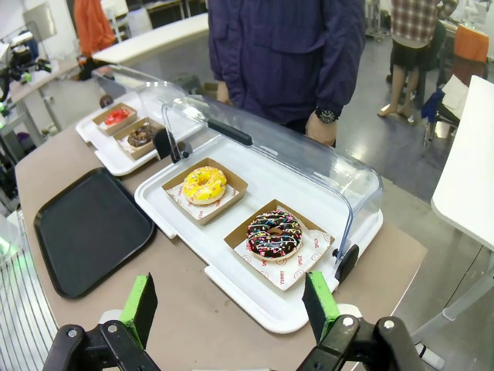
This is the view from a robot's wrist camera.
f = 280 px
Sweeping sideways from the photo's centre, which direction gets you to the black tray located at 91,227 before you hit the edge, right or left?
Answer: Left
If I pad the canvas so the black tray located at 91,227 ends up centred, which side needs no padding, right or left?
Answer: Right
